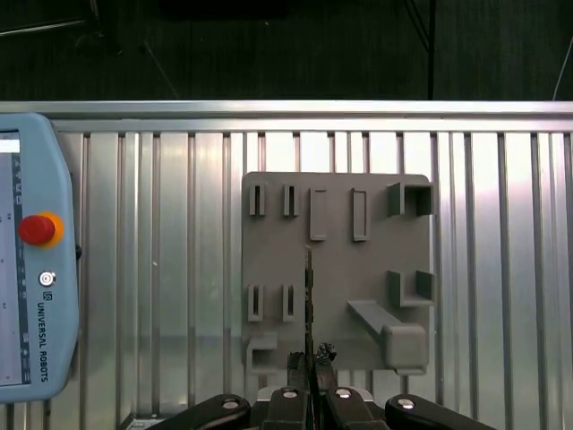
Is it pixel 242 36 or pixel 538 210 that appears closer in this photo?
pixel 538 210

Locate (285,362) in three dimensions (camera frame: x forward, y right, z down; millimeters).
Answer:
(388, 0, 156)

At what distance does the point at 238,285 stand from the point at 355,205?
0.511 ft

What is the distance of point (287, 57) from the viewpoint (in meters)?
1.204

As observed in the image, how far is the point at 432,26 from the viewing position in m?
1.073

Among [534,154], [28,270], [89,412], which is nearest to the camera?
[28,270]

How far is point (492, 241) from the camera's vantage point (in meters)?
0.403

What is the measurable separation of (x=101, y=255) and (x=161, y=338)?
0.371 feet

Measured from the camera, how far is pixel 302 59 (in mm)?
1205

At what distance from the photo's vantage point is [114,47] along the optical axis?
3.885 ft

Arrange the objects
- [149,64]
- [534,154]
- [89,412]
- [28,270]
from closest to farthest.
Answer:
1. [28,270]
2. [89,412]
3. [534,154]
4. [149,64]

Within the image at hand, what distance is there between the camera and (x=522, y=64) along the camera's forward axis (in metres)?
1.232

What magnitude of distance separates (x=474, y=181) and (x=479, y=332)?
172 mm

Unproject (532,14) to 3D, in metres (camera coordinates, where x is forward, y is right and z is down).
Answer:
(1.245, 0.875, -0.726)

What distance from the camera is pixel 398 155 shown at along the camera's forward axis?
40.6cm

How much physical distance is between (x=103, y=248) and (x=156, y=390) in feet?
0.548

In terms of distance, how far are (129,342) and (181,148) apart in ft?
0.733

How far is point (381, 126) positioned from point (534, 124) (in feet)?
0.594

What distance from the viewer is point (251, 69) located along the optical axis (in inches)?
47.24

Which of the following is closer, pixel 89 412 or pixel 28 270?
pixel 28 270

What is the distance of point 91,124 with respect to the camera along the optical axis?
39.6cm

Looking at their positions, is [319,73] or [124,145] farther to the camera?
[319,73]

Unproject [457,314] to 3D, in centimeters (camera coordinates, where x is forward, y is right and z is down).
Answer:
(39.8, 19.5, 10.7)
